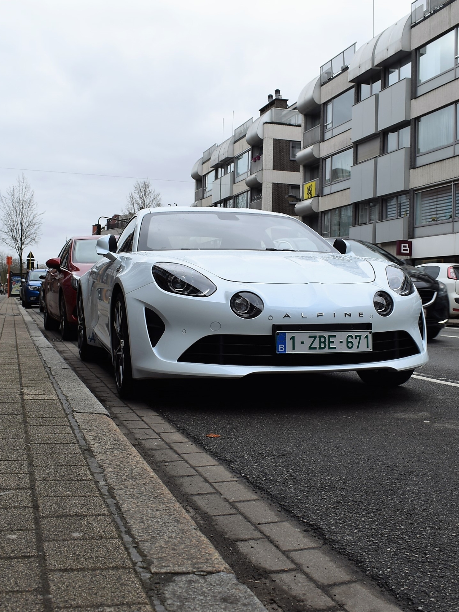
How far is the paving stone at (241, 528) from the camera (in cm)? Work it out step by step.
Edges: (213, 517), (262, 536)
Physical span: about 17.7 cm
Span in pixels = sqrt((262 - 213)^2 + (536 - 517)^2) = 53 px
Focal length: about 730 px
Depth = focal length * physical span / span in pixels = 730 * 17.7 / 53 = 243.8 cm
